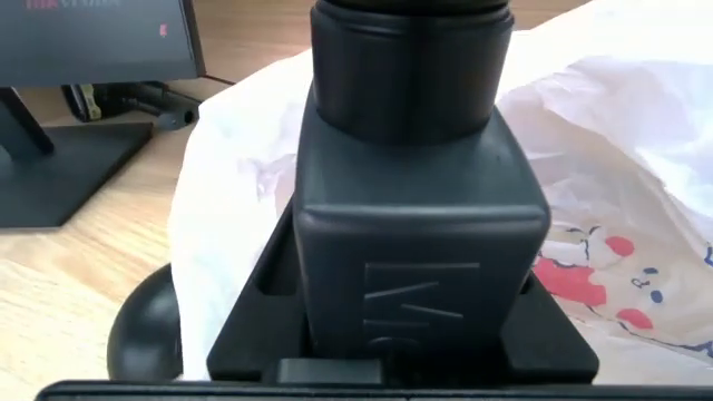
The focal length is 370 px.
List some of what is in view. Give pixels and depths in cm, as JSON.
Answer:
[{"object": "round cap", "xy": [410, 78], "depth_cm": 5.4}, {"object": "white plastic shopping bag", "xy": [625, 167], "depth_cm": 20.0}]

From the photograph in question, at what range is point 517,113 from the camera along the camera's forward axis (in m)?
0.206

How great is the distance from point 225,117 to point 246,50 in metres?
0.304

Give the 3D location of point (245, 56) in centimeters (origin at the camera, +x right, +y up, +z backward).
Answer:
(-12.0, 16.3, -41.1)

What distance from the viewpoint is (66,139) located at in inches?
16.47

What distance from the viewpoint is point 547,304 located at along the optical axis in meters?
0.080

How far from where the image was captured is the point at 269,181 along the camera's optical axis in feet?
0.513

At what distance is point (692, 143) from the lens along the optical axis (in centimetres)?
15.9

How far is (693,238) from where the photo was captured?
0.654ft

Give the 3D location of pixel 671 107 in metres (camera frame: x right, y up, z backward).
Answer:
(0.132, 0.039, -0.150)

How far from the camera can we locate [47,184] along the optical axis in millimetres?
354

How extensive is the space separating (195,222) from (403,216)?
0.096m

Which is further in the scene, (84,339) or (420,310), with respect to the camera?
(84,339)

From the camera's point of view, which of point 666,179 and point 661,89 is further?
point 666,179

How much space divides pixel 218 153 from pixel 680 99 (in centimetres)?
18.3

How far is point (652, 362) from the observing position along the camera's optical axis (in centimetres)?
18.6

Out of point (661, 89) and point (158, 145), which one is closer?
point (661, 89)

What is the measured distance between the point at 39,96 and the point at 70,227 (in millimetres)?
296
